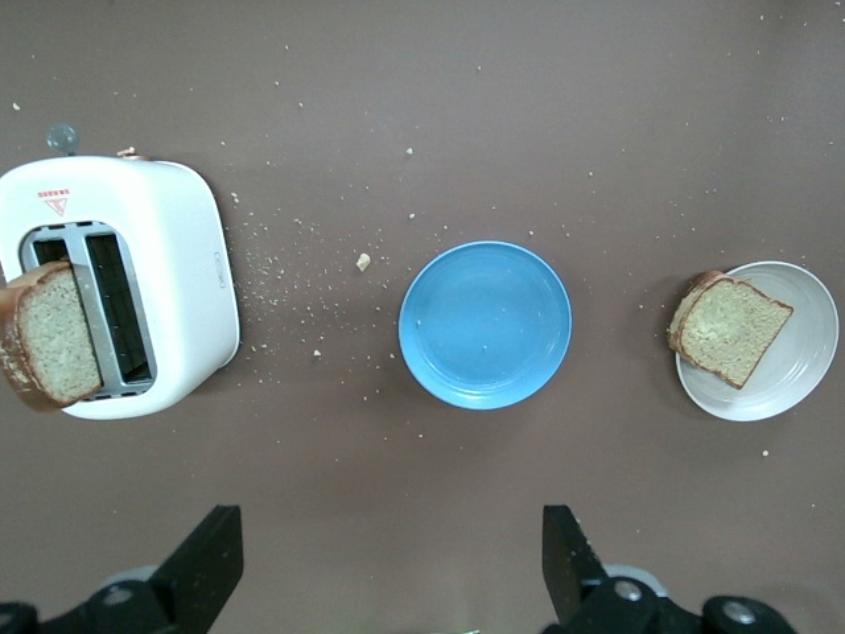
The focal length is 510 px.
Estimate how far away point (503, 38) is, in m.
0.533
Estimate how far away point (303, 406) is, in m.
0.620
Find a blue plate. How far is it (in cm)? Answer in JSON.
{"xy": [485, 317], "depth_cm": 59.7}
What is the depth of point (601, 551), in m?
0.687
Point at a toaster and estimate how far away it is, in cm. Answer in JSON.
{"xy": [136, 227], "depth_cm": 40.8}
